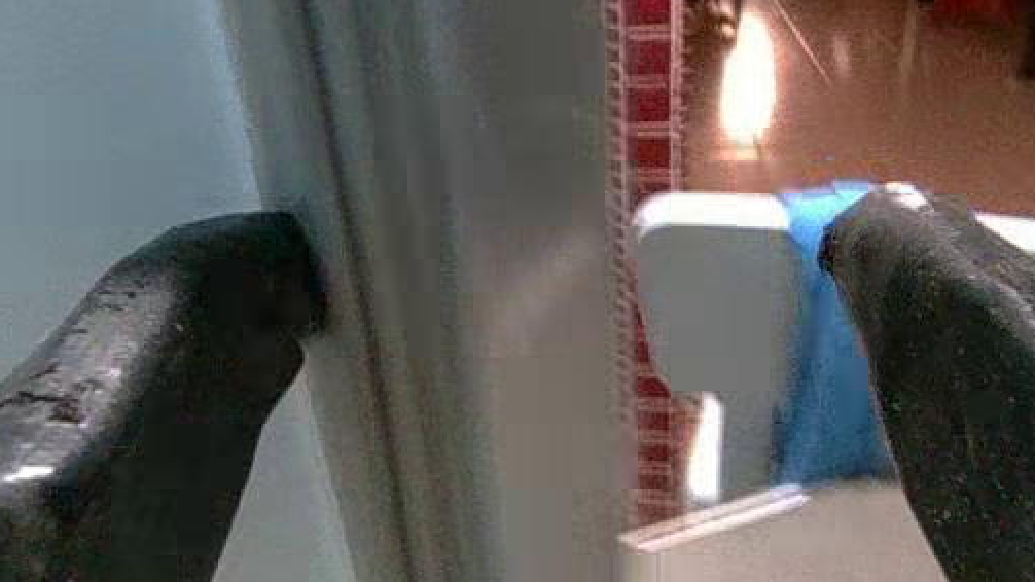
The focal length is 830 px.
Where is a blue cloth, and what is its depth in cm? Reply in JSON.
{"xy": [828, 428], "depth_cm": 56.2}
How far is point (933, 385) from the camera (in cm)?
7.7
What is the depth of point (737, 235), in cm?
55.6
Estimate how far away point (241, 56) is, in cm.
8.6
